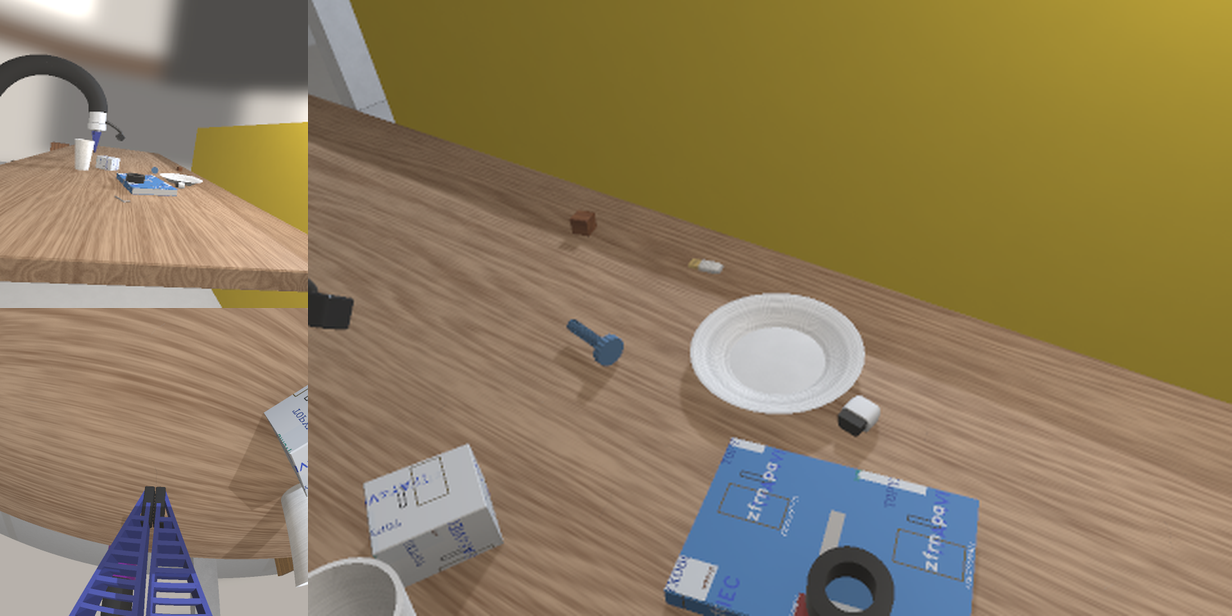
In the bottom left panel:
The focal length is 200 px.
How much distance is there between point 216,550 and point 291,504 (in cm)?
18.8

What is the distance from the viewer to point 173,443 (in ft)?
0.49

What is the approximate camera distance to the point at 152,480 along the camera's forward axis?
184mm

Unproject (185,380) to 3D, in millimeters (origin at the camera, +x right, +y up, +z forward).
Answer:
(19, 51, 114)

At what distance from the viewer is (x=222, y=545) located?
0.965 feet

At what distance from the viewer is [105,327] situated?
9.3 cm

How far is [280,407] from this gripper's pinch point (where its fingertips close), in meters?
0.10

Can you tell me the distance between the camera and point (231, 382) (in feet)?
0.36

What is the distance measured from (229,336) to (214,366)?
0.070 ft

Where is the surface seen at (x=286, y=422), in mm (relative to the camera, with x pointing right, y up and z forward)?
(83, 26, 101)

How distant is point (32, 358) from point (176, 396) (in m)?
0.11

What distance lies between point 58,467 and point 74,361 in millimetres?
112

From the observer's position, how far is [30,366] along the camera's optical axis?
0.361 ft

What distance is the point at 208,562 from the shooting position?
112.0 centimetres

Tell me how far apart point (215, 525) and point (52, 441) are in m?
0.22

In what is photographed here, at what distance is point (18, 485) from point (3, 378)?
15.1 centimetres

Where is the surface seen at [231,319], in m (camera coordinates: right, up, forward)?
(0.041, 0.081, 0.083)

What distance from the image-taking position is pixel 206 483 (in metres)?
0.18

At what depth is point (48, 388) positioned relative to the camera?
122 mm
